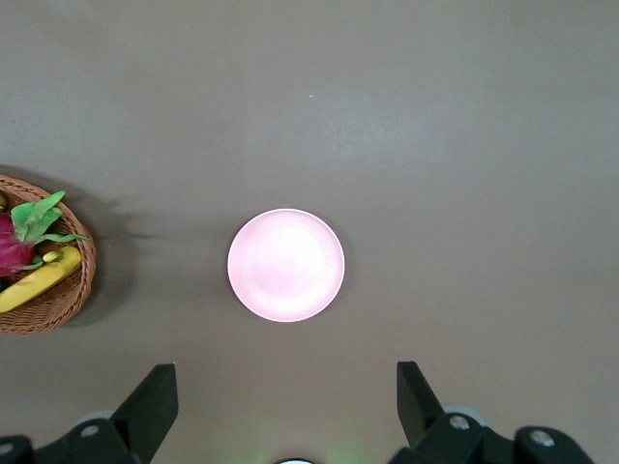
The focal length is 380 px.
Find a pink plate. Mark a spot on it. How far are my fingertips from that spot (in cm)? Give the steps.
Where the fingertips would meet: pixel (287, 369), depth ≈ 16.4 cm
Pink plate: pixel (285, 266), depth ≈ 64.6 cm
Forward = object depth - fingertip depth = 64.6 - 16.4 = 48.2 cm
Right of the fingertips ≈ -3.4 cm
Down from the fingertips ≈ -0.3 cm
Straight-line distance = √(forward² + right² + down²) = √(48.2² + (-3.4)² + (-0.3)²) = 48.3 cm
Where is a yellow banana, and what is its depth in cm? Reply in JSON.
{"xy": [34, 285], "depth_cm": 57.7}
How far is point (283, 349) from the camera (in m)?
0.678
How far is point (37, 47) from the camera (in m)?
0.584
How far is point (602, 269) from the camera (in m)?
0.676
